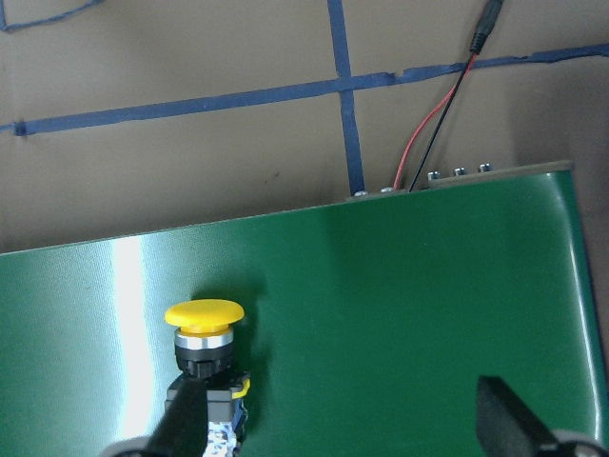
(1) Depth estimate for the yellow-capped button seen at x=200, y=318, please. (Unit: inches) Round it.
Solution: 9
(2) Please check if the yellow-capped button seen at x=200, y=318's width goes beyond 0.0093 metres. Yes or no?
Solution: Yes.
